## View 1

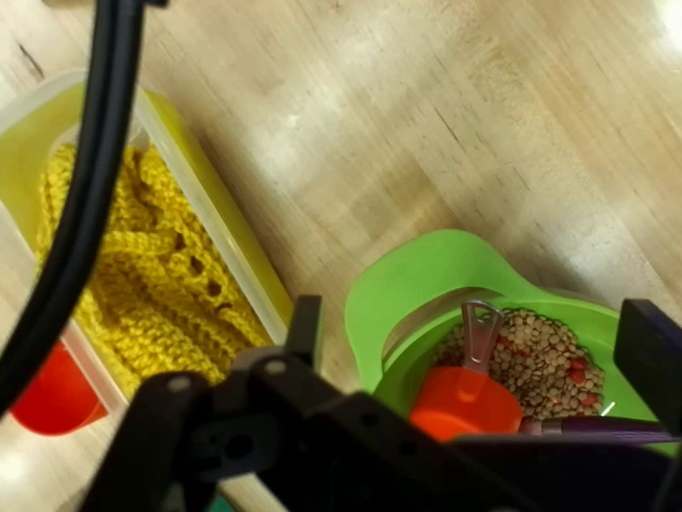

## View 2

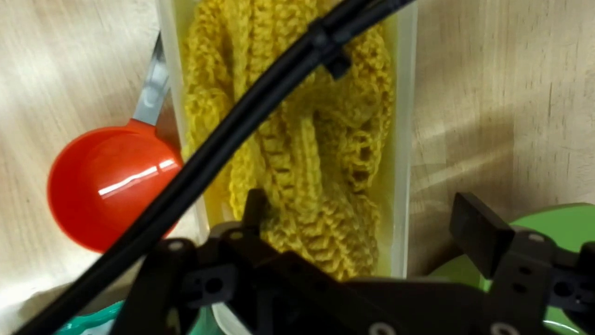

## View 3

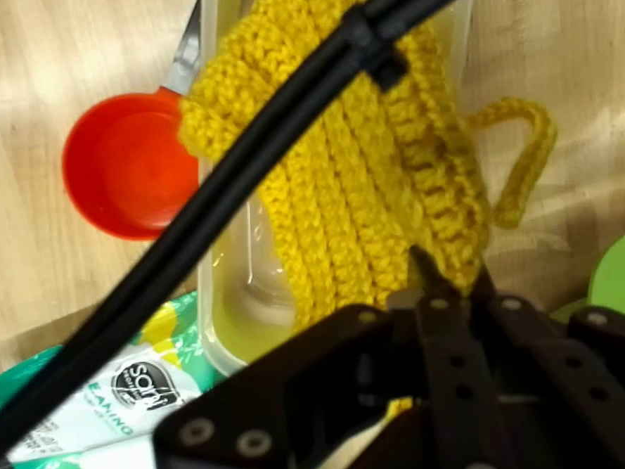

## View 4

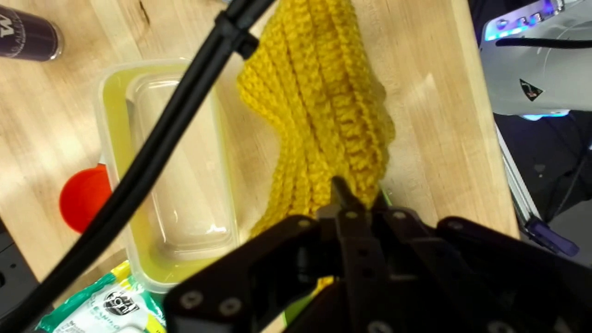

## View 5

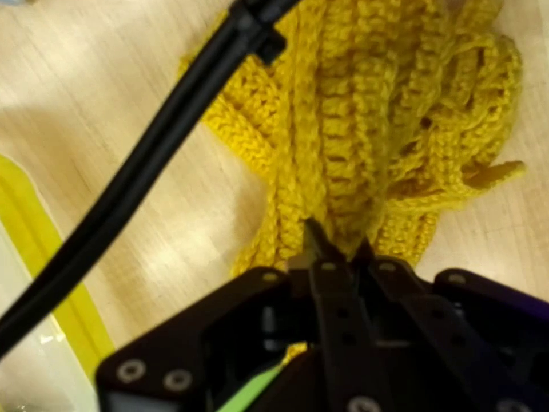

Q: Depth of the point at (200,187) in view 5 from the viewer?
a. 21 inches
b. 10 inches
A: b
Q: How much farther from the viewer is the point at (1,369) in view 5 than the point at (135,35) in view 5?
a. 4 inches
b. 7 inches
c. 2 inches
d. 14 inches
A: a
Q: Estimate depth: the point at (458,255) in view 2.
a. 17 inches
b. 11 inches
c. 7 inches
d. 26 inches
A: b
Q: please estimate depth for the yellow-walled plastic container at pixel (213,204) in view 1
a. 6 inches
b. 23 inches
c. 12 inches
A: c
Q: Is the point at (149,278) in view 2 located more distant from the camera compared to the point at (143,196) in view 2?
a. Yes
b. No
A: b
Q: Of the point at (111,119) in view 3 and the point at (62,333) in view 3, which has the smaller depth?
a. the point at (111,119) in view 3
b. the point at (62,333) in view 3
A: a
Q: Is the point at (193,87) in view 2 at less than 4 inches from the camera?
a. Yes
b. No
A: b
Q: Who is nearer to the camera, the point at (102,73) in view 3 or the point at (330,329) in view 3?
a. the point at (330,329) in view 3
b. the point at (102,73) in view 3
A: a
